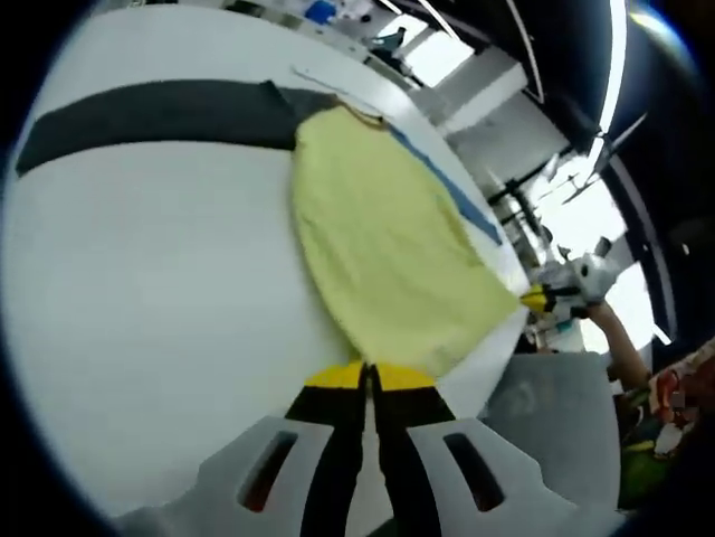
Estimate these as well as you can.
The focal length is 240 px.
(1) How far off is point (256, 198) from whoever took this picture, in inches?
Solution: ~6.1 in
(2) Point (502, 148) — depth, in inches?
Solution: ~147.8 in
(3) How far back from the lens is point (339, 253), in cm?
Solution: ~17.4 cm
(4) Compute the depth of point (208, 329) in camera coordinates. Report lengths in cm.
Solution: ~9.7 cm
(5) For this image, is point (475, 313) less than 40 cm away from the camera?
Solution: yes
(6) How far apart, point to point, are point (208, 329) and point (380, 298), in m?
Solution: ~0.124 m
